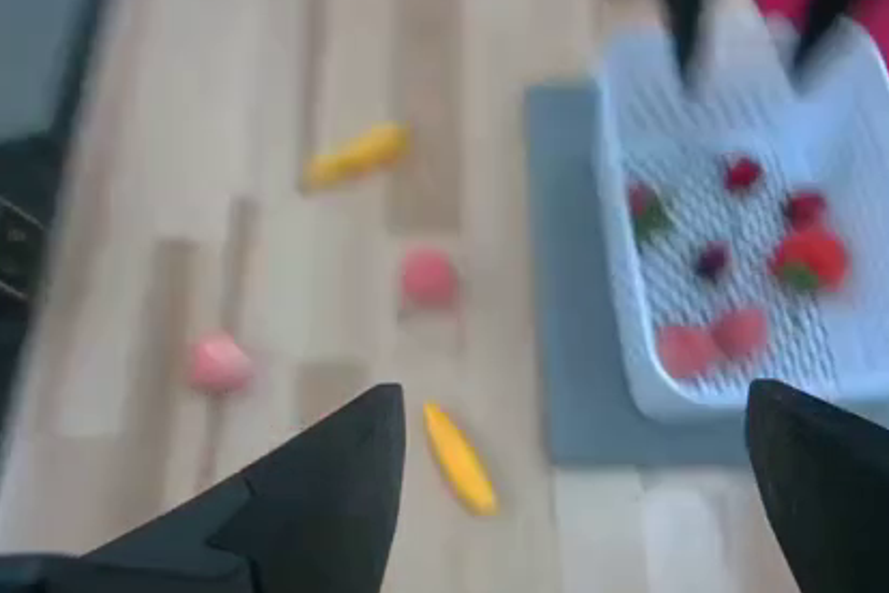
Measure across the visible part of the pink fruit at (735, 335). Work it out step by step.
True size ~ 2.8 cm
Edges: (713, 341), (767, 327)
Size in the image = sqrt((767 - 713)**2 + (341 - 327)**2) = 56 px
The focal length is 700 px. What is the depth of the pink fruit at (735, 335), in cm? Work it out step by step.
Depth = focal length * true size / size in the image = 700 * 2.8 / 56 = 35.0 cm
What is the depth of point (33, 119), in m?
0.42
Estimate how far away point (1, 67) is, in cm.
44.2
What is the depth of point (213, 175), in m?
0.41
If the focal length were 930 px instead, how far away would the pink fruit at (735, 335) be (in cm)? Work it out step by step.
Depth = focal length * true size / size in the image = 930 * 2.8 / 56 = 46.5 cm
